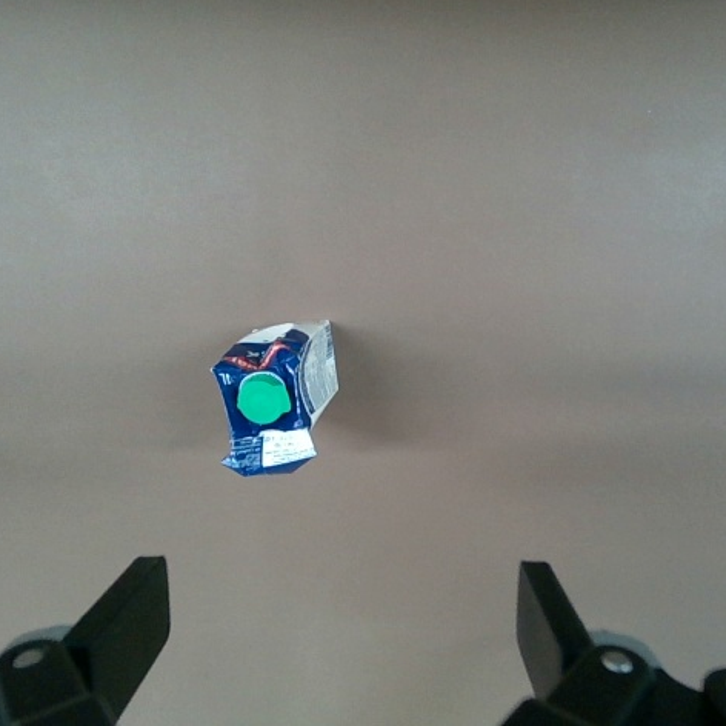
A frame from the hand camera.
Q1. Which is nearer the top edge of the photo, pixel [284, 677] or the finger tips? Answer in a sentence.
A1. The finger tips are nearer the top of the photo than pixel [284, 677].

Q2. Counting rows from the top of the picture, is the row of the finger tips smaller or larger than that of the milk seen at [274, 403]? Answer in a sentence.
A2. The row number is larger for the finger tips.

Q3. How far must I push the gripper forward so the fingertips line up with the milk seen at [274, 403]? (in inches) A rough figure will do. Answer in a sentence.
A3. The axial distance from the jaws to the milk seen at [274, 403] is 9 inches.

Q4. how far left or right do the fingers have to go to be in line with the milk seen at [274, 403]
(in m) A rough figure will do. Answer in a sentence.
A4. In the left-right direction, the milk seen at [274, 403] is displaced from the claw by 0.06 metres left.

